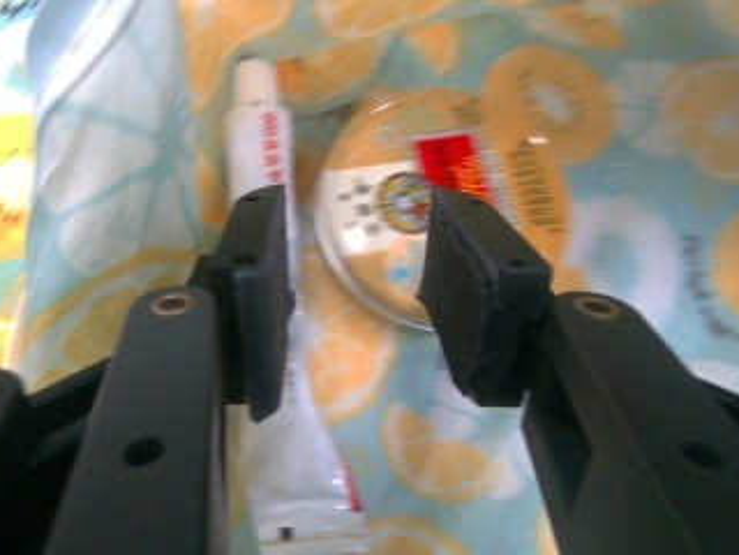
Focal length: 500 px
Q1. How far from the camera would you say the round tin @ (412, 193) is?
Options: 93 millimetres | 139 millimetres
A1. 139 millimetres

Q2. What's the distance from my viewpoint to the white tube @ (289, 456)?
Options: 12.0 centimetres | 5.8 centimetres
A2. 12.0 centimetres

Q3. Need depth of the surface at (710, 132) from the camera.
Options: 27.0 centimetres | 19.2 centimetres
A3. 19.2 centimetres

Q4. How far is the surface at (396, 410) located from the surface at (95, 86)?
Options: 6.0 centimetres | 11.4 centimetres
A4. 11.4 centimetres

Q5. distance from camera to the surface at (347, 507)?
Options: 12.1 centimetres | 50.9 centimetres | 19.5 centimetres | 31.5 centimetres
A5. 12.1 centimetres

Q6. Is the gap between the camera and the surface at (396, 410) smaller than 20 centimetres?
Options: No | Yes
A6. Yes

